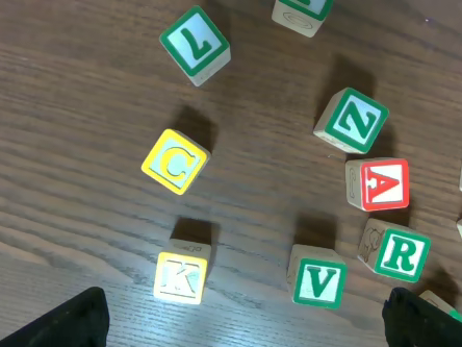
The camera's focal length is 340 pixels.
Give your best guess for how wide the yellow-faced cube at 177,157 is.
a: 11 mm
b: 30 mm
c: 18 mm
d: 7 mm
-> b
Where along the depth axis is the yellow-faced cube at 177,157, counting from the camera?
a: 102 mm
b: 199 mm
c: 52 mm
d: 27 mm
-> b
